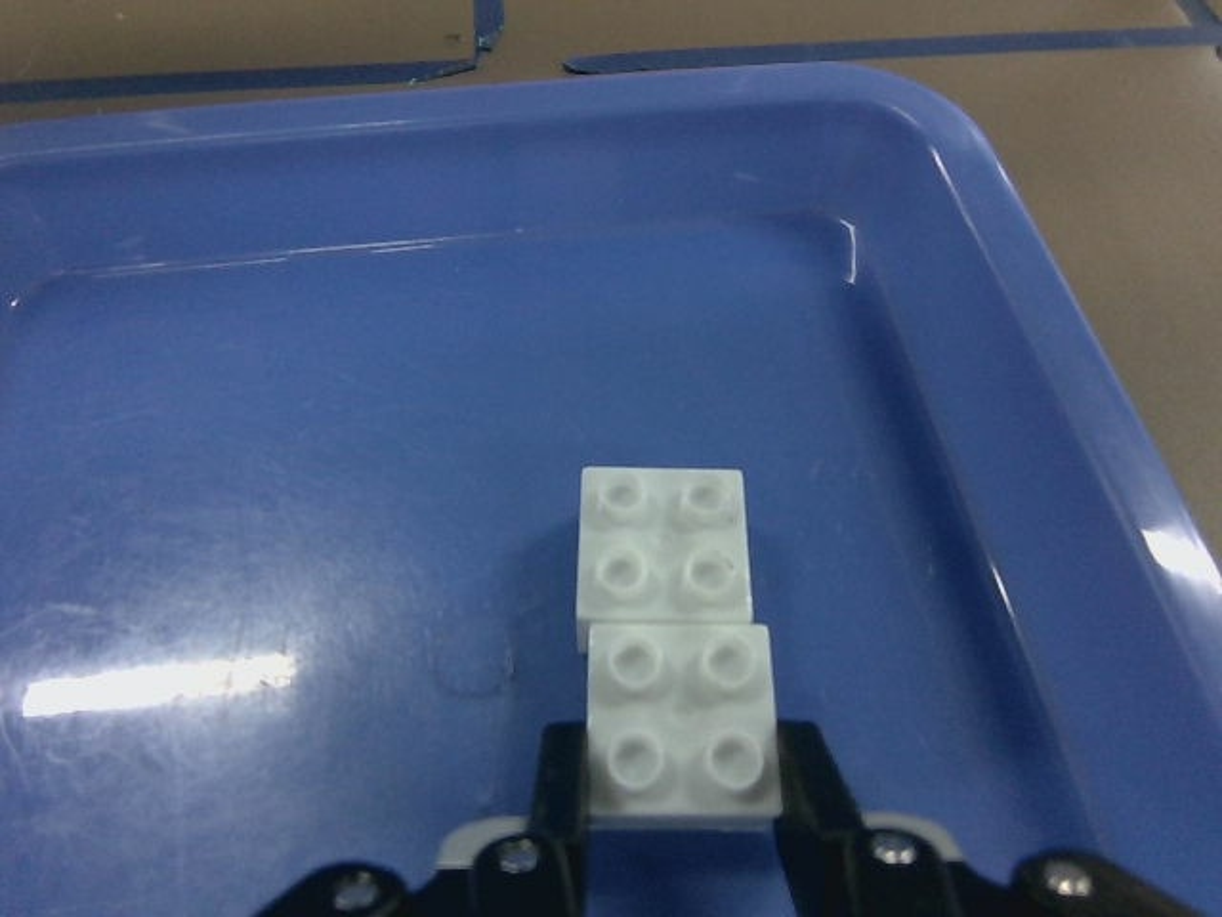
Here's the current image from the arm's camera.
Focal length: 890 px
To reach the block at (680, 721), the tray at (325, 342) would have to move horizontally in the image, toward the right.
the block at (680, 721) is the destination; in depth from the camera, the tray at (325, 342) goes closer
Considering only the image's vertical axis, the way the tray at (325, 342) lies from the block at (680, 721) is up.
